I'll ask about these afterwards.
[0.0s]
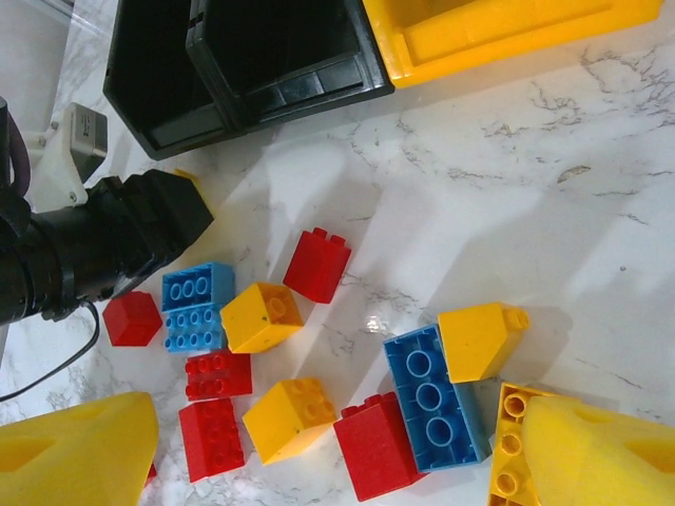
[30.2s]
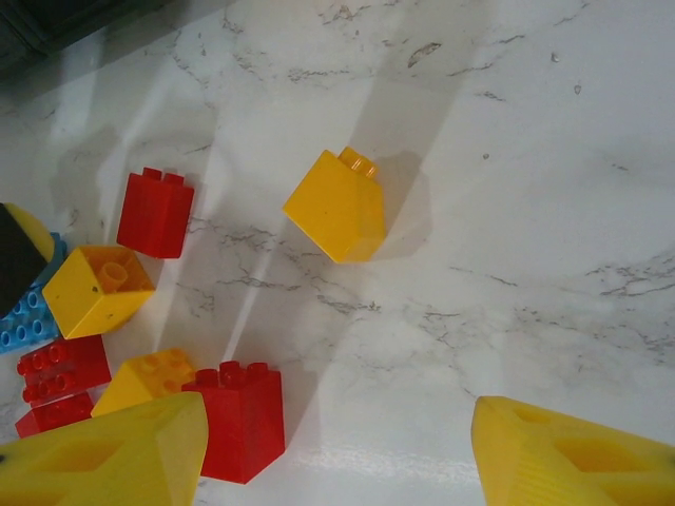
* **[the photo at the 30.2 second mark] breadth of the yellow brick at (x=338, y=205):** 4 cm
